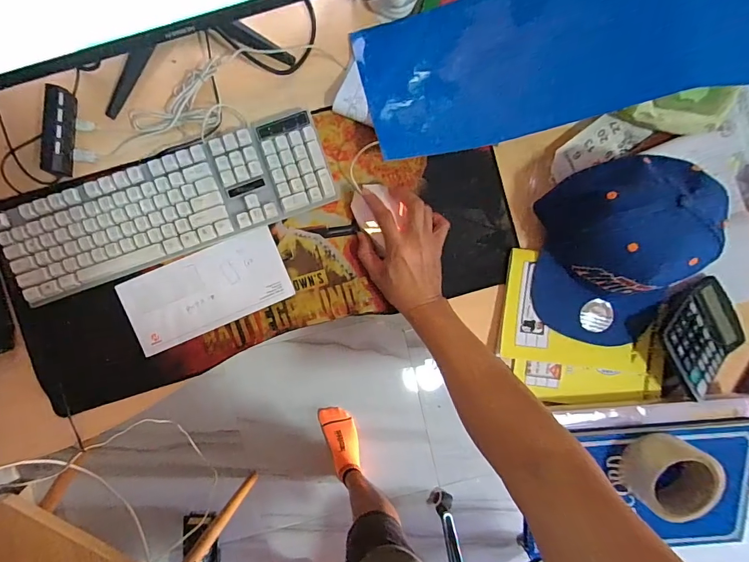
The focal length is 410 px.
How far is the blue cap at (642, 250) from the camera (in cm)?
51.1
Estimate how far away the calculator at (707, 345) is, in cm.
55.3
